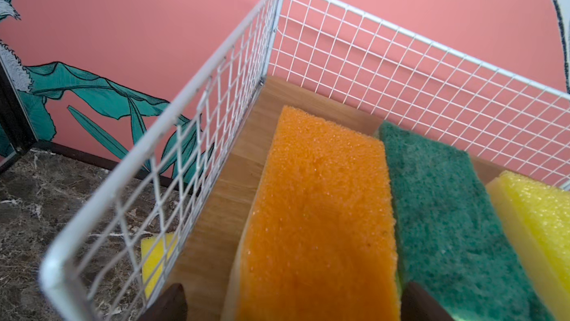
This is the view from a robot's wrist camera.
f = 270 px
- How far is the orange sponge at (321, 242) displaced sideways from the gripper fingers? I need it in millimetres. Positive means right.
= +12
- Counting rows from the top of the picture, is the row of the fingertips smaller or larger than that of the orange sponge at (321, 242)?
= larger
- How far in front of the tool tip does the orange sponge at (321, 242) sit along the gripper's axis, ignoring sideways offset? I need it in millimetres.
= 20
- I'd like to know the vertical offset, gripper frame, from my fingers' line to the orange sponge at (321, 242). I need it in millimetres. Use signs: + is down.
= -3
